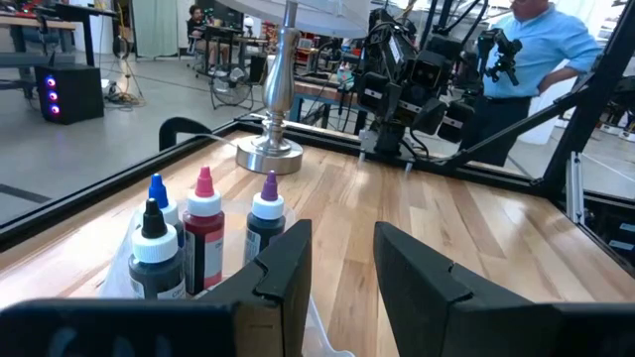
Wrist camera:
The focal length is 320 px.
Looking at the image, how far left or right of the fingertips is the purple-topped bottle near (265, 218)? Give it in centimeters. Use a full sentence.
The off-center distance of the purple-topped bottle near (265, 218) from the gripper centerline is 6 centimeters to the left.
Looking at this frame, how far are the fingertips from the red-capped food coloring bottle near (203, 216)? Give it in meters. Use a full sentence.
Right now, the red-capped food coloring bottle near (203, 216) is 0.18 meters from the gripper tips.
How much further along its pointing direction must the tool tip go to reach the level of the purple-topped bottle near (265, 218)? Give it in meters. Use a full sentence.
The forward distance from the fingertips along the gripper's pointing direction to the purple-topped bottle near (265, 218) is 0.15 meters.
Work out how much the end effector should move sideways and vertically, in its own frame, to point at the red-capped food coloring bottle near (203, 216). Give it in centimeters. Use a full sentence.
The in-plane displacement from the gripper axis to the red-capped food coloring bottle near (203, 216) amounts to 11 centimeters to the left and 6 centimeters down.
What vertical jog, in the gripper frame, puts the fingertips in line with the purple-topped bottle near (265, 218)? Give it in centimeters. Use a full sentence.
In the end effector's frame, the vertical correction needed to align with the purple-topped bottle near (265, 218) is 7 centimeters down.
